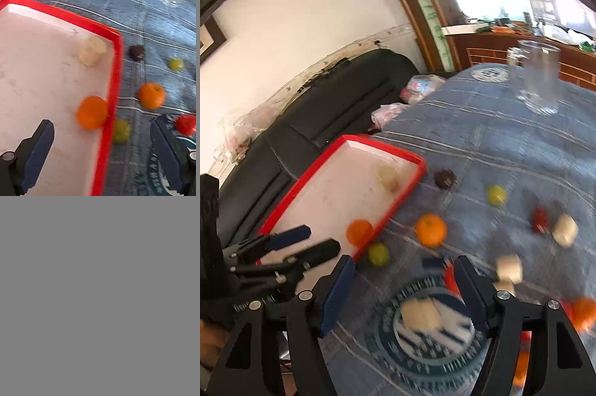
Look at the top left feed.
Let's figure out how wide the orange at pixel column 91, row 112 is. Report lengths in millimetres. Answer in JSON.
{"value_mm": 32}
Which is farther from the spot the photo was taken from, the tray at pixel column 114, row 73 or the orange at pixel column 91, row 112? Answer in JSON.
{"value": "tray"}
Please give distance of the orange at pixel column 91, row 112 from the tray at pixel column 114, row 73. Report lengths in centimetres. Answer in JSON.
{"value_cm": 7.0}
